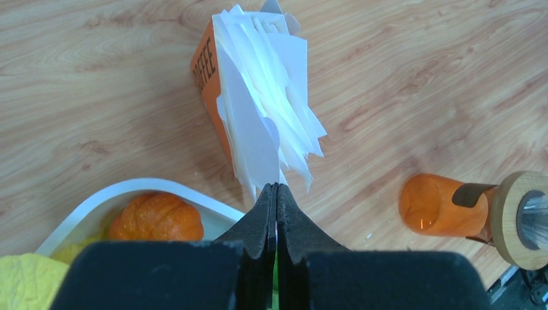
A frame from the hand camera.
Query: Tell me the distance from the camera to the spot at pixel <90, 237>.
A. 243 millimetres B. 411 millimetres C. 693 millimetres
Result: A
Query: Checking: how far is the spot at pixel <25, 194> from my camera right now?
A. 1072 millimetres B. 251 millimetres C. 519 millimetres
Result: B
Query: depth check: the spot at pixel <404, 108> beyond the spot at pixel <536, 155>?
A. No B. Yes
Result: A
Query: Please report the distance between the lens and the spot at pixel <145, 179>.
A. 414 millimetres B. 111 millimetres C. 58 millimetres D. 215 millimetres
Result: D
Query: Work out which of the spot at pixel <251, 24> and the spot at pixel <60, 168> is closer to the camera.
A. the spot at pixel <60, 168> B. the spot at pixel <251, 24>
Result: B
